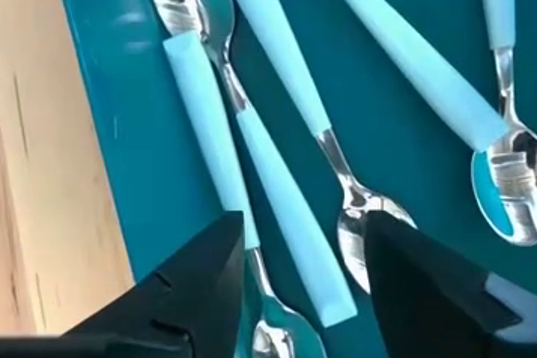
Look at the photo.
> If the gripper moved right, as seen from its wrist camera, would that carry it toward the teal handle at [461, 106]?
Yes.
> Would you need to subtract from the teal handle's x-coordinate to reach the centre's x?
Yes.
